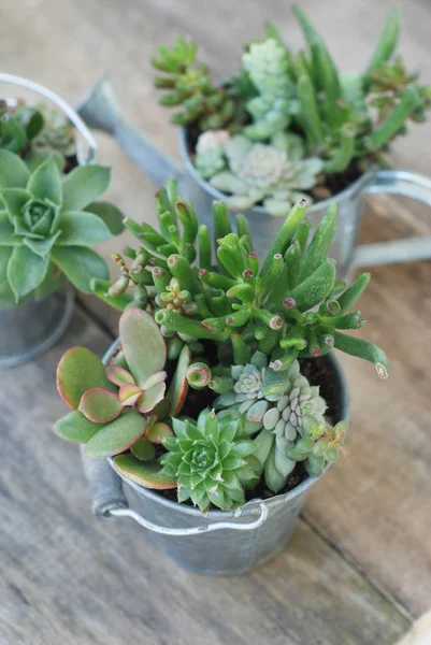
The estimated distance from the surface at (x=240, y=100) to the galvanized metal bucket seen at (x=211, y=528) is 29.2 cm.
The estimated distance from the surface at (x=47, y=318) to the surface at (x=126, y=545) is 14.2 cm.
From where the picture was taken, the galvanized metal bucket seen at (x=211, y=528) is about 49.2 cm away.
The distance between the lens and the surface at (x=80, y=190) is 57.7 cm.
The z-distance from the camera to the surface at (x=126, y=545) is 59.9 cm.
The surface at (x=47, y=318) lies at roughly 64.9 cm from the camera.
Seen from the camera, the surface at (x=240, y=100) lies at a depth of 67.4 cm.
